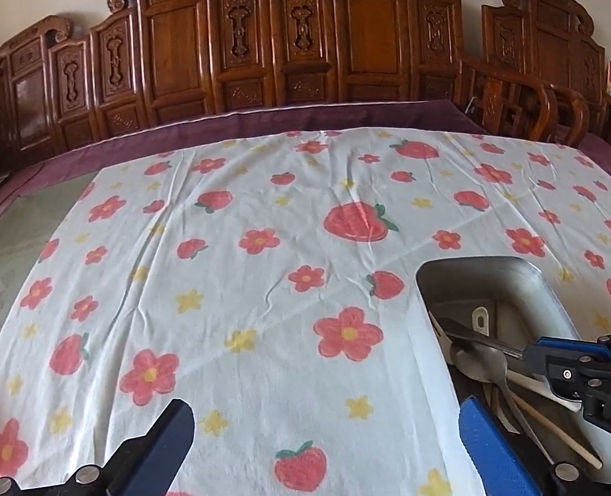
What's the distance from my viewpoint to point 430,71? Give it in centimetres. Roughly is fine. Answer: Depth: 112 centimetres.
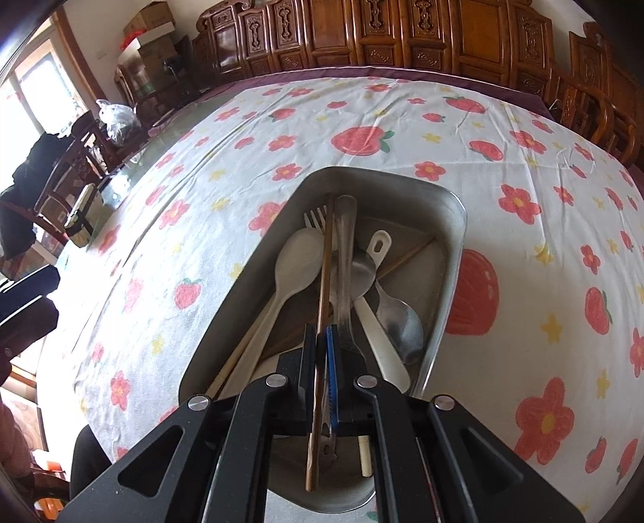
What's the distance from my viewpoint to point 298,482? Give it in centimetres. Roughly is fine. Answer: Depth: 12 centimetres.
